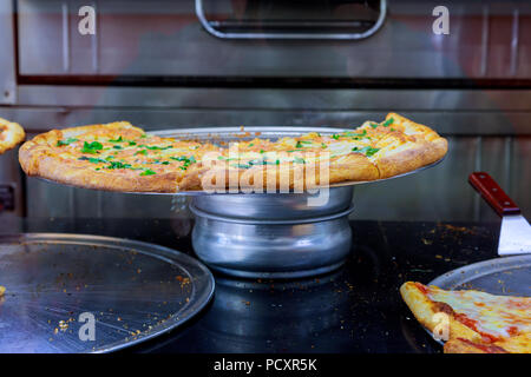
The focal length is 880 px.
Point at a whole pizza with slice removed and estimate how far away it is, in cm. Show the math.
Pixel: (228, 163)
Edge pixels: (19, 159), (444, 152)
Size in pixels = √((444 − 19)² + (159 − 152)²) = 425 px
Actual size ≈ 45.0 cm
Depth = focal length × actual size ÷ size in pixels = 880 × 45.0 ÷ 425 = 93.2 cm
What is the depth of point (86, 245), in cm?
93.8
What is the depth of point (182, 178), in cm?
82.8
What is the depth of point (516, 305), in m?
0.757
